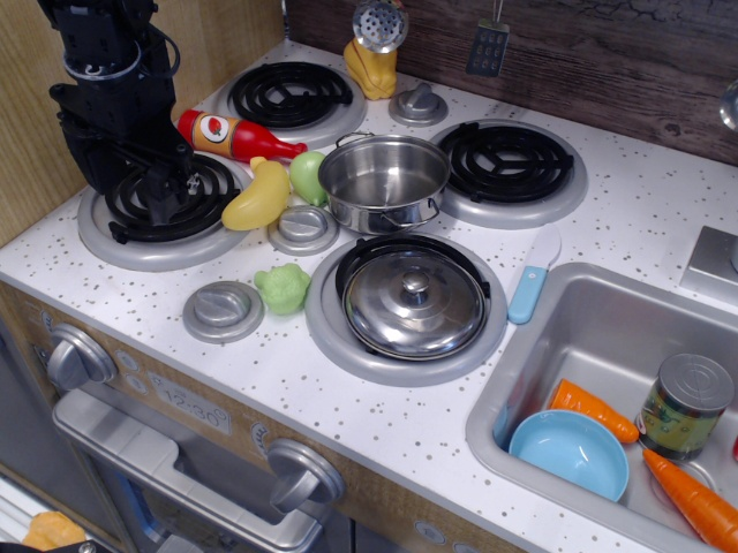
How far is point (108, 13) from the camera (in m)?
0.341
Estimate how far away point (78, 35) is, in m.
0.351
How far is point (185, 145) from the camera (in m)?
0.400
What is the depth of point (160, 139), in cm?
40.1
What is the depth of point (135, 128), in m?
0.403
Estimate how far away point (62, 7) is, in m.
0.339
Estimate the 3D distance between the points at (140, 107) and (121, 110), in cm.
1.5
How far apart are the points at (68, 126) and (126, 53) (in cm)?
7.9
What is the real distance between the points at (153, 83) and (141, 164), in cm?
5.0
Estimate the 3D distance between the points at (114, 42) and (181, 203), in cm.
12.2
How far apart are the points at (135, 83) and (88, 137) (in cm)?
6.6
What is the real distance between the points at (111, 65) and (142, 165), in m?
0.071
